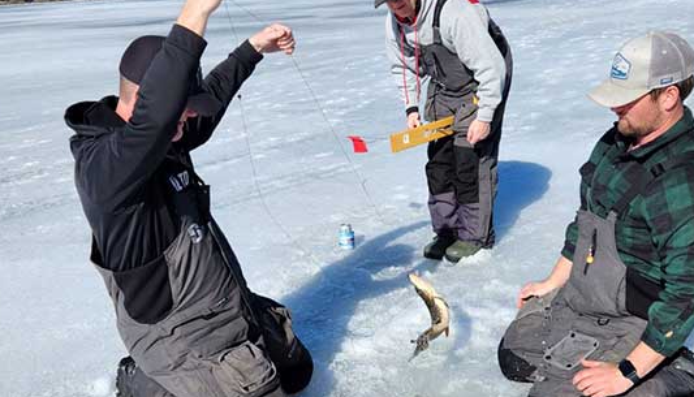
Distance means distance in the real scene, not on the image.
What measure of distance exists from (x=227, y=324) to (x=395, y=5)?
7.13 ft

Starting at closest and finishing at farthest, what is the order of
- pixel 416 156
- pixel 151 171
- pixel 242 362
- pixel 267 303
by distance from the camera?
1. pixel 151 171
2. pixel 242 362
3. pixel 267 303
4. pixel 416 156

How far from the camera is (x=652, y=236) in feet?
7.23

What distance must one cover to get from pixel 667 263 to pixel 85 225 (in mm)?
4333

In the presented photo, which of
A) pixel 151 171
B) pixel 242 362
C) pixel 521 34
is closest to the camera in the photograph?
pixel 151 171

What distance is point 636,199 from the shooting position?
7.41ft

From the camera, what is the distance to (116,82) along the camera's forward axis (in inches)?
454

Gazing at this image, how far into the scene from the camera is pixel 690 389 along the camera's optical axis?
2.28 metres

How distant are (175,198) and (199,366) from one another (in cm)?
65

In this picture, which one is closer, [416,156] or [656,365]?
[656,365]

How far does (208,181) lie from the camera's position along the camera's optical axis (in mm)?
5944

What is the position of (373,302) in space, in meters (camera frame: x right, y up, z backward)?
(0.15, -0.60, -3.67)

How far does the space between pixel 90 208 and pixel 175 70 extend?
612mm

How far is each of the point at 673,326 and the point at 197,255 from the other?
1713 mm

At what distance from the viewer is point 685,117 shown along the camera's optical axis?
2.22 meters

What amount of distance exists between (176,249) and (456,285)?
1898mm

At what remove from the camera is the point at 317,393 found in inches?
114

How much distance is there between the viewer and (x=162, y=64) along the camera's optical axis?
1825mm

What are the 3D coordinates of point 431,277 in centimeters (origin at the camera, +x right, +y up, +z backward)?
(52, -49, -391)

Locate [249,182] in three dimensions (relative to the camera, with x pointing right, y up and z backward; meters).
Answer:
(-0.88, 0.14, -5.84)

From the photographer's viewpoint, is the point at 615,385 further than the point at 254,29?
No

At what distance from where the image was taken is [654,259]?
226cm

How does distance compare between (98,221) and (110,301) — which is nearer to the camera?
(98,221)
